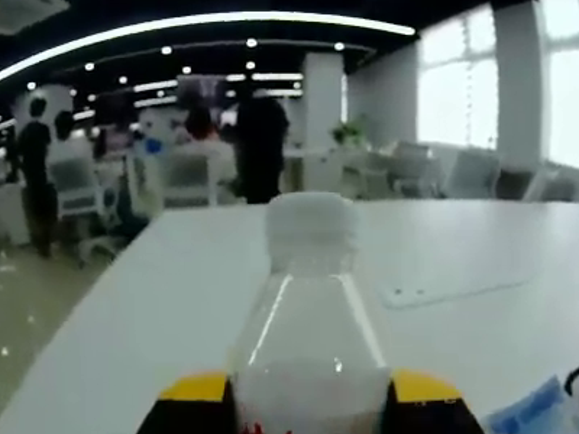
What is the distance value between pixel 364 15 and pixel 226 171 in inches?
130.17

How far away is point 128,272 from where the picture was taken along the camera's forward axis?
1.596 ft

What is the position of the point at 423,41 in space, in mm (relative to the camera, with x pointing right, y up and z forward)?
(1954, 2705, 3778)

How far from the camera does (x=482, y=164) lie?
7.356 feet

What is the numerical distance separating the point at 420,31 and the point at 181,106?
3.61m

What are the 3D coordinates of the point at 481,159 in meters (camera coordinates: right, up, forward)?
(1.629, 0.524, 2.241)

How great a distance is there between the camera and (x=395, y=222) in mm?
748

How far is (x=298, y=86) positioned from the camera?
561.5cm

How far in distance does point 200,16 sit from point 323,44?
93.09 inches

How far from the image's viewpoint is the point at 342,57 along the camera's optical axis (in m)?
5.29

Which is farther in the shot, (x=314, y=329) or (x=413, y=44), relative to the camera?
(x=413, y=44)

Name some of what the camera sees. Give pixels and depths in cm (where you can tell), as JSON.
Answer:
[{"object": "water bottle", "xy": [310, 395]}, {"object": "tabletop", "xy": [527, 266], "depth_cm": 45.9}]

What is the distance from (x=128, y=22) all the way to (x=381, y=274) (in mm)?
4658

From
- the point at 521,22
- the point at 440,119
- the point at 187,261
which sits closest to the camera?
the point at 187,261

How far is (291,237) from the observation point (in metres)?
0.09

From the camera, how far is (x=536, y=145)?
7.010 ft

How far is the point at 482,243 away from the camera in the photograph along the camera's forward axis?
0.59 metres

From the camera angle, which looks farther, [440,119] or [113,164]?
[440,119]
